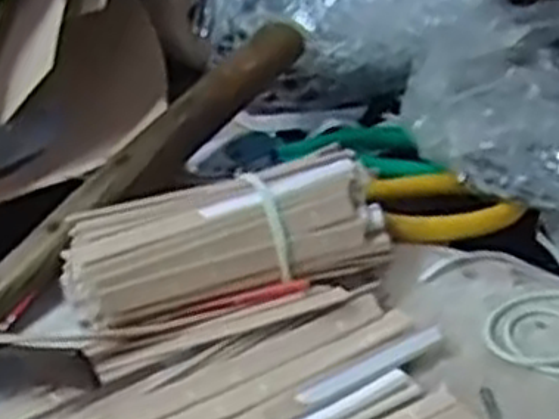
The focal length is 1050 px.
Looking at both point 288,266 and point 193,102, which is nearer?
point 288,266

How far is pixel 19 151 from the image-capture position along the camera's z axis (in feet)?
1.696

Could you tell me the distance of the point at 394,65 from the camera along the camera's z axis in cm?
49.9

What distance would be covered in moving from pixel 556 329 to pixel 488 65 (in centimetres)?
12.6

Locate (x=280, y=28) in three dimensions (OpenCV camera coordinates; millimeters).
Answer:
(1, -85, 497)

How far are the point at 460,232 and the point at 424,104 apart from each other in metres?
0.062

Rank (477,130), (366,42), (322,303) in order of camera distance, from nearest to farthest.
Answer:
(322,303), (477,130), (366,42)

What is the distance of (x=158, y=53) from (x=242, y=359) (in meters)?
0.232

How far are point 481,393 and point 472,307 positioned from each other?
0.045 metres

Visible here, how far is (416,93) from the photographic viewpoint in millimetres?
461

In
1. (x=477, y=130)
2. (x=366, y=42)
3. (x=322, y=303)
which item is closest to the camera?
(x=322, y=303)

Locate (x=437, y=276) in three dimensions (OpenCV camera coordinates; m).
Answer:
(0.061, 0.026, 0.415)

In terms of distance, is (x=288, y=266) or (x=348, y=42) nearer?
(x=288, y=266)

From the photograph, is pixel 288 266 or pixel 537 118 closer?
pixel 288 266

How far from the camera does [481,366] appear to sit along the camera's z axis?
1.230 feet

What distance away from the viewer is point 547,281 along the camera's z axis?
1.346ft

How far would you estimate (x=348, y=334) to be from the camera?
14.69 inches

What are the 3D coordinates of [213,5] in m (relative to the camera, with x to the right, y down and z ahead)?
(-0.034, -0.103, 0.533)

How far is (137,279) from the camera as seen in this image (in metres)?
0.368

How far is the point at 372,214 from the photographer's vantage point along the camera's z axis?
39.5cm

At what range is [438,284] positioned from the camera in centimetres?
41.2

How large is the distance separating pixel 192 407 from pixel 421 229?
13.4 cm
